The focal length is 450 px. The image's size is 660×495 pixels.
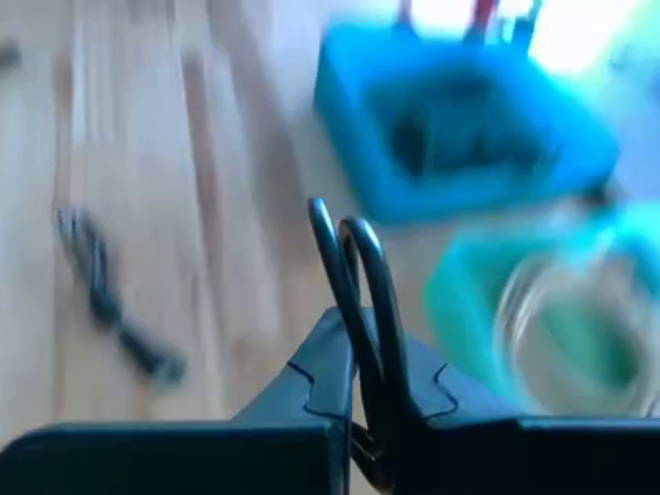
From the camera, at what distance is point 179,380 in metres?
0.272

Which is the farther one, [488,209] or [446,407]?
[488,209]

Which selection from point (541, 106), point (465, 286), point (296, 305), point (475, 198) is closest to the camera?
point (465, 286)

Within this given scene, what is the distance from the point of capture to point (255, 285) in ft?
1.061

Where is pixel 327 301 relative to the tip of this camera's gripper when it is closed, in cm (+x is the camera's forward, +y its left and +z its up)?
(22.7, 0.9, -2.2)

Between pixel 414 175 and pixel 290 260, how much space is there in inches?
6.34

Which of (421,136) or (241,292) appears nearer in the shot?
(241,292)

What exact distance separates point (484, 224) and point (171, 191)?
0.285 meters

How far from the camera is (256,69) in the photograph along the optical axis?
1.442 feet

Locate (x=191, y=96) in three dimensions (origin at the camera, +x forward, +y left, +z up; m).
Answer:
(0.395, 0.124, 0.135)

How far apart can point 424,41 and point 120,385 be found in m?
0.406

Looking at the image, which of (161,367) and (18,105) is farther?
(18,105)

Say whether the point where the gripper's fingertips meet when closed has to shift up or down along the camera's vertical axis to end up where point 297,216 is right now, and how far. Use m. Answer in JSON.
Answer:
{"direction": "up", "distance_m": 0.044}

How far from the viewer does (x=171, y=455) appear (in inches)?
1.35

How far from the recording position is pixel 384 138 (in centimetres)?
44.5

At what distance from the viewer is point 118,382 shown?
263 millimetres

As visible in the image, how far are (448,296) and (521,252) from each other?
8.5cm

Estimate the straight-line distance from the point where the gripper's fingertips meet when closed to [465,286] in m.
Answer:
0.205

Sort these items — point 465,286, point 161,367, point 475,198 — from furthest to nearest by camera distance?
point 475,198, point 465,286, point 161,367

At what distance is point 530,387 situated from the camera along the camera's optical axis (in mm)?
343

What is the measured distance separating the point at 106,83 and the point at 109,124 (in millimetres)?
47

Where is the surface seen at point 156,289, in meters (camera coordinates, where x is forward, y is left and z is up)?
(0.299, 0.118, -0.028)

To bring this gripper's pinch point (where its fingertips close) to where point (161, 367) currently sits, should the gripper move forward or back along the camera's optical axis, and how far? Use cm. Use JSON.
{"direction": "forward", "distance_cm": 15.7}

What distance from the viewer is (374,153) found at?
34.0cm

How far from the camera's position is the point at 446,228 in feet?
1.346

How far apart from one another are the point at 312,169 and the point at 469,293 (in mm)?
178

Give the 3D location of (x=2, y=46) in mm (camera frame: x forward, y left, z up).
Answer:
(357, 272, 167)
